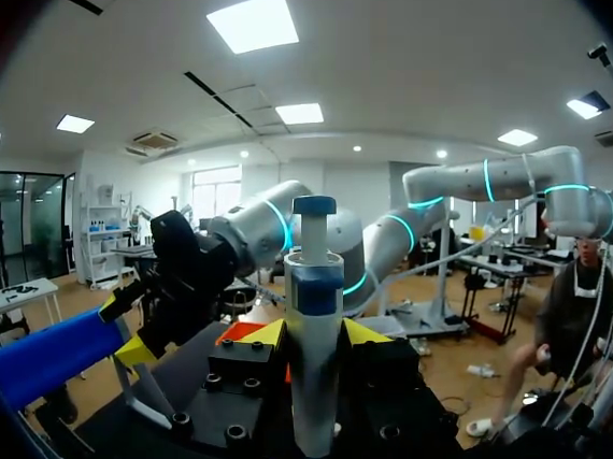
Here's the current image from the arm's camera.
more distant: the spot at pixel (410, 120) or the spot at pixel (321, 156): the spot at pixel (321, 156)
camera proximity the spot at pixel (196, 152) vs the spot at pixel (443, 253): the spot at pixel (443, 253)
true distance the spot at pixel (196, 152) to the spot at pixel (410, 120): 3.9 meters
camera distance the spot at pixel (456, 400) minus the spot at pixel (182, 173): -4.8 meters
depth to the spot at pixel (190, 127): 3.0 meters
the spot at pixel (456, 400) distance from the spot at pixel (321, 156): 5.0 meters
